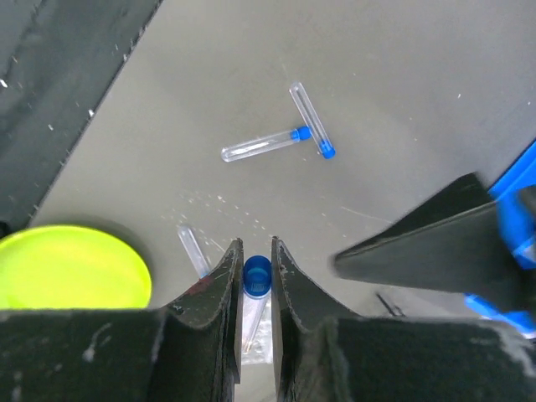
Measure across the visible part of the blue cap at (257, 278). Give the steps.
True size ≈ 1.7 cm
Edges: (257, 255), (257, 296)
Apparent size = 296 − 255 = 41 px
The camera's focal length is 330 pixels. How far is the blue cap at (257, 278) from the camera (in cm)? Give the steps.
Depth = focal length × true size ÷ apparent size = 330 × 1.7 ÷ 41 = 13.7 cm
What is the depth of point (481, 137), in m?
0.390
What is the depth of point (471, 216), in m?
0.137
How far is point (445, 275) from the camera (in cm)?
16.1
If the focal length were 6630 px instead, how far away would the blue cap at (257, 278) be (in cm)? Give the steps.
Depth = focal length × true size ÷ apparent size = 6630 × 1.7 ÷ 41 = 274.9 cm
